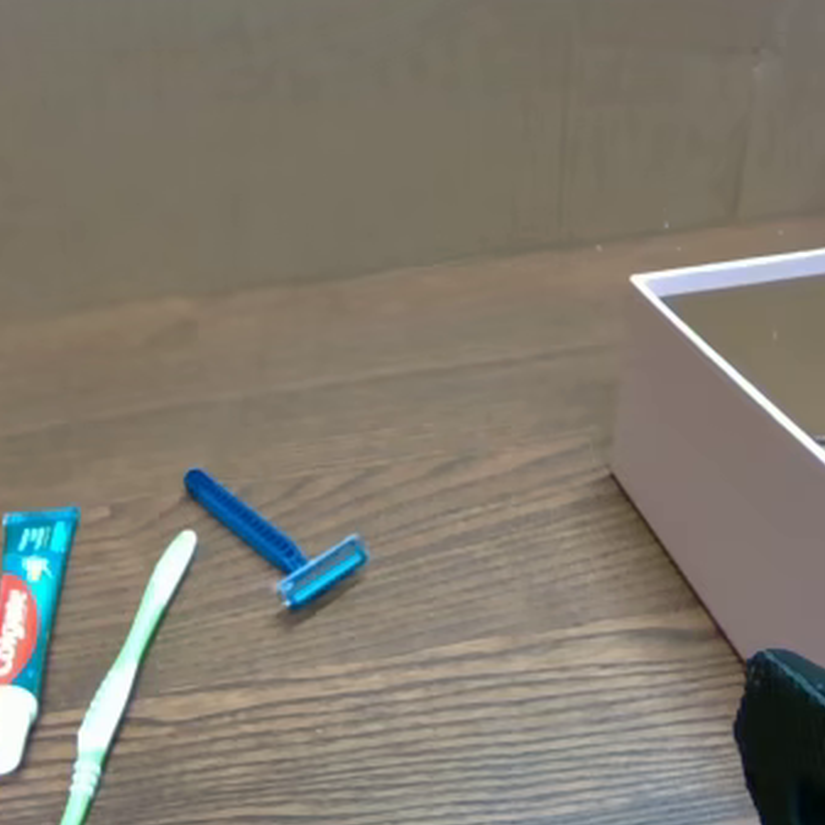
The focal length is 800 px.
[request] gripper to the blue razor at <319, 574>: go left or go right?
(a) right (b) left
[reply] (b)
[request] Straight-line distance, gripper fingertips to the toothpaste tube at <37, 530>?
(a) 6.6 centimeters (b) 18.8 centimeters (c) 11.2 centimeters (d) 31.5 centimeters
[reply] (d)
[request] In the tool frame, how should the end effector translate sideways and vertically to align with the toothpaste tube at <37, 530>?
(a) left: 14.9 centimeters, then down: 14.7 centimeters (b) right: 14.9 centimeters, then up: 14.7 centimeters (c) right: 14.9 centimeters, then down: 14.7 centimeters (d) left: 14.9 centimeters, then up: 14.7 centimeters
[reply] (a)
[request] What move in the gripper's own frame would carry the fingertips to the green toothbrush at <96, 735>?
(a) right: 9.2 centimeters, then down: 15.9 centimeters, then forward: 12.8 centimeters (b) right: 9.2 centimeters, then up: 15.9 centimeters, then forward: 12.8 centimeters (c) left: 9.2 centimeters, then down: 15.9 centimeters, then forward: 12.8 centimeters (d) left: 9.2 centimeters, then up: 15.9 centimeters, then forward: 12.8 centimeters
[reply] (c)
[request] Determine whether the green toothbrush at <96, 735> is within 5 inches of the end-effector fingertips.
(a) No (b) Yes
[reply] (a)
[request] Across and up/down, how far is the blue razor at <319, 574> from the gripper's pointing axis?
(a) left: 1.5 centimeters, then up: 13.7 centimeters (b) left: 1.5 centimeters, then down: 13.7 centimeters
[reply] (b)
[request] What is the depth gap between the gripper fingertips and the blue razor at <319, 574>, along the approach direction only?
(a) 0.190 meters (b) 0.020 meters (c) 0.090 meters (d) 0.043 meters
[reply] (a)
